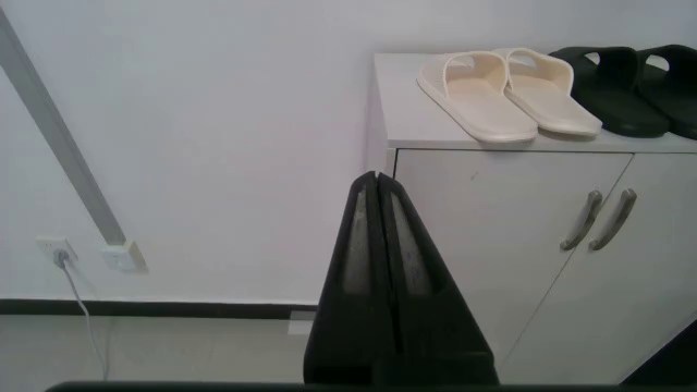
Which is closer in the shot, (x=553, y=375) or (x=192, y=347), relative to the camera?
(x=553, y=375)

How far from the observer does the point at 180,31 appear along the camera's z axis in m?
0.474

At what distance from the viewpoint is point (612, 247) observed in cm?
39.6

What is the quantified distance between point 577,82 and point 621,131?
85 mm

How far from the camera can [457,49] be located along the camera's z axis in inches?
19.72

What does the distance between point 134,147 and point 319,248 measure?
383mm

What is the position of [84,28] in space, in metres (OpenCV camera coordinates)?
(-0.353, -0.233, 0.469)

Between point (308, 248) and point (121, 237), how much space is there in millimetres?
376

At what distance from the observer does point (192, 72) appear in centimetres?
50.7

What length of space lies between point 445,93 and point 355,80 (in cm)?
21.0

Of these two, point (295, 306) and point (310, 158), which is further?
point (295, 306)

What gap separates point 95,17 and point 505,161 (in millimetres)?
541

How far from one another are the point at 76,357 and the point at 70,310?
0.119 meters

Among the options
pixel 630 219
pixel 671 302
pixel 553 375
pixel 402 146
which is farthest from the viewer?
pixel 553 375

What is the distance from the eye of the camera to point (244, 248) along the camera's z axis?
73.0 centimetres

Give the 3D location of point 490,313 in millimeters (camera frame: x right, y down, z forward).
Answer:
(198, 153, 475)

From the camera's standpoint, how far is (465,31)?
19.22 inches

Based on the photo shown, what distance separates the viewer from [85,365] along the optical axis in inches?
31.00

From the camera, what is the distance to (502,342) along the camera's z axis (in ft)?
1.748

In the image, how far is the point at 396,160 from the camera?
0.308 metres

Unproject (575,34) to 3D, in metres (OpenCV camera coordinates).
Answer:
(0.332, -0.241, 0.497)

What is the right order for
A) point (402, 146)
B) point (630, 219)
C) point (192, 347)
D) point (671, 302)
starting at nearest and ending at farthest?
point (402, 146) → point (630, 219) → point (671, 302) → point (192, 347)
